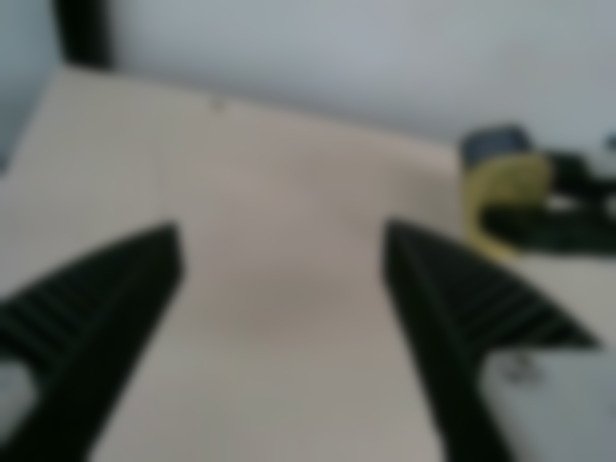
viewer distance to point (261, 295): 321 millimeters
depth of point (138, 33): 427 millimeters
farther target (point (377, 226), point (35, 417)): Point (377, 226)
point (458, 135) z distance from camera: 604 millimeters
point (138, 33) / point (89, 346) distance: 452 millimeters
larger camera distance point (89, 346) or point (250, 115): Point (250, 115)
